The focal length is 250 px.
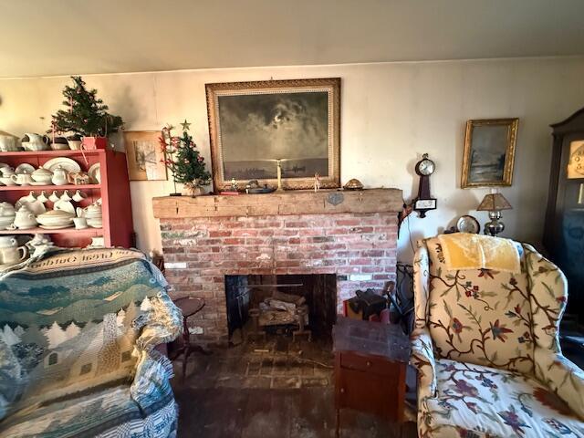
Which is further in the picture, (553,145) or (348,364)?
(553,145)

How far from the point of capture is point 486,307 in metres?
1.39

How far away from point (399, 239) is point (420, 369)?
4.25 feet

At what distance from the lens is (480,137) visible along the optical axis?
2.13 m

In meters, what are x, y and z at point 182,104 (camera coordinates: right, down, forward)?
(-0.97, -1.01, 2.20)

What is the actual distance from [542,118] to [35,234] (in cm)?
447

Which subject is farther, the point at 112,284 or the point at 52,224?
the point at 52,224

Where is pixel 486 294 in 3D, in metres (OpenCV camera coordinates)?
(1.09, 0.42, 1.41)

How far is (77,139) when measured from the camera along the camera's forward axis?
6.83 ft

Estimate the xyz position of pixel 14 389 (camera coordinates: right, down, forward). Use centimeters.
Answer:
(-128, 78, 115)

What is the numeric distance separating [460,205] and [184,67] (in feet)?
8.78

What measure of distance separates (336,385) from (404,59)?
2.42 metres

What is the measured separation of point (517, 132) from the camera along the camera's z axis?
2141mm

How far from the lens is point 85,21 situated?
1467 millimetres

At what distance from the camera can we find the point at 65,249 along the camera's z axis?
5.01 feet

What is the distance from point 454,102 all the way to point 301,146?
1.35m

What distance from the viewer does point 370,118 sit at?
7.09ft

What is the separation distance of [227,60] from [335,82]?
0.89 meters

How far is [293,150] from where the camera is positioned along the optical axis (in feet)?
7.20

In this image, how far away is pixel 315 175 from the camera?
2148 mm

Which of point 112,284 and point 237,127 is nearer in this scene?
point 112,284
